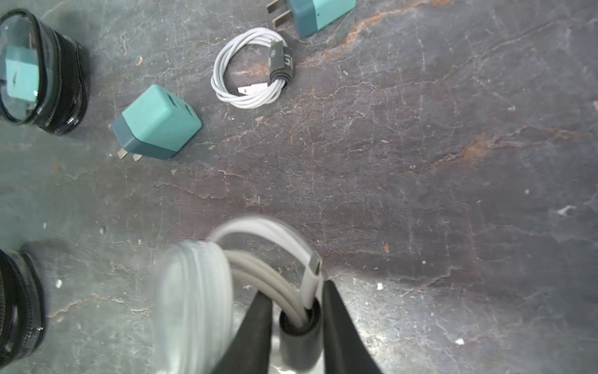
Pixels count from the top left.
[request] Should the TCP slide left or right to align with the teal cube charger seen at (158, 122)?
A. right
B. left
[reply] B
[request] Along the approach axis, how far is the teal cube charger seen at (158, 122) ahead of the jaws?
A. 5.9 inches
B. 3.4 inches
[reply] B
